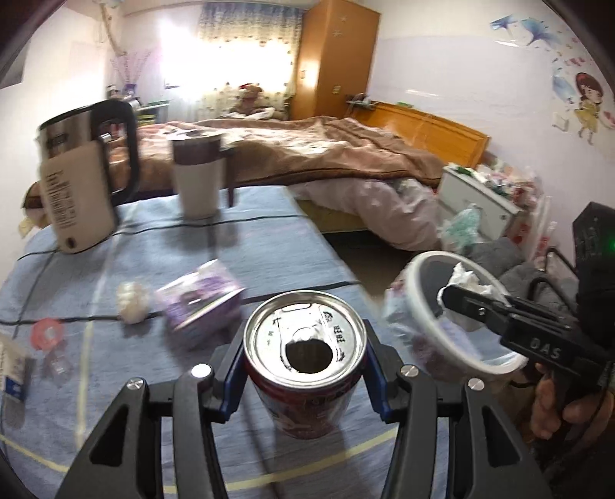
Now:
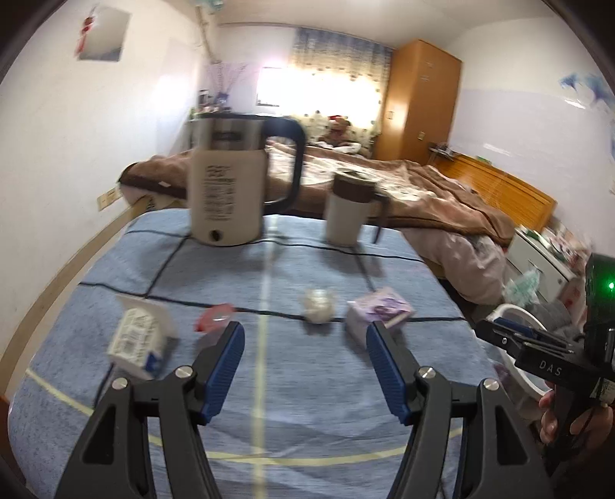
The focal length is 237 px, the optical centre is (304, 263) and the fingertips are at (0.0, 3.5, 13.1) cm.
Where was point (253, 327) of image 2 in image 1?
[81, 337]
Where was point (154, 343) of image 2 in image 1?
[8, 368]
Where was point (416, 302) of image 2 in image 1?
[276, 271]
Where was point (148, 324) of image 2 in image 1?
[1, 350]
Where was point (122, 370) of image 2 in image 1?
out of view
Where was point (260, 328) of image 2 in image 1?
[85, 337]
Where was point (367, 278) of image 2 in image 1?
[213, 252]
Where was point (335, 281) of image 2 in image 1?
[172, 264]
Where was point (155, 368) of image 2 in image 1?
[16, 392]
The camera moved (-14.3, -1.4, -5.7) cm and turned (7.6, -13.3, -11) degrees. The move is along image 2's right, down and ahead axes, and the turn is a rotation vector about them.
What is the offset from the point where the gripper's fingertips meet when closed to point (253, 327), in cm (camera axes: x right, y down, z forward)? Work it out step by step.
Same point in image 1: (81, 337)
Lens distortion: too large to triangulate
Estimated depth ≈ 24.9 cm
Right of the camera ≈ -5.6 cm
Down from the camera ≈ 7.0 cm
From the fingertips = (right, down, depth) - fingertips = (-5.6, 7.0, 24.9) - (0.0, 3.5, 13.1) = (-5.6, 3.5, 11.8) cm
Would closing now pinch that exact spot? no
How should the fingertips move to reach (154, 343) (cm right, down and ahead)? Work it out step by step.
Same point in image 1: (8, 368)
Lens distortion: too large to triangulate
Estimated depth ≈ 16.7 cm
Right of the camera ≈ -13.0 cm
Down from the camera ≈ 6.9 cm
From the fingertips = (right, down, depth) - fingertips = (-13.0, 6.9, 16.7) - (0.0, 3.5, 13.1) = (-13.0, 3.4, 3.6) cm
Would closing now pinch that exact spot? no
